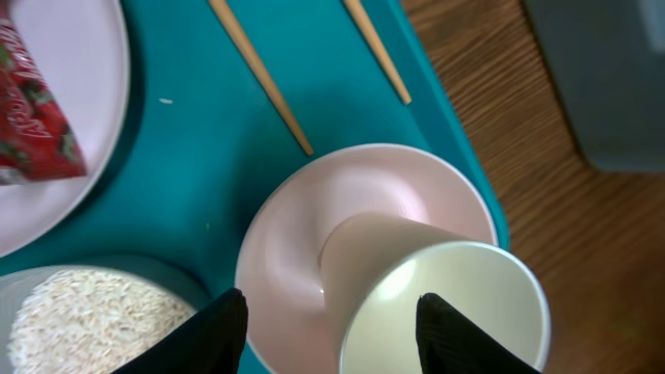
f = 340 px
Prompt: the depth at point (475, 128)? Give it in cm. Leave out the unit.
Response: 20.1

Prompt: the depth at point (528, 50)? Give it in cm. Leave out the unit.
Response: 20.0

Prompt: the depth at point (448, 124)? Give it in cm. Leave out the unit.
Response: 18.1

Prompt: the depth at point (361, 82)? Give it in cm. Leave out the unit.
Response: 18.1

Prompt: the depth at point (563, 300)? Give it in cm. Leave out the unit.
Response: 23.2

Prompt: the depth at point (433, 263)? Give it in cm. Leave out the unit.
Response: 16.2

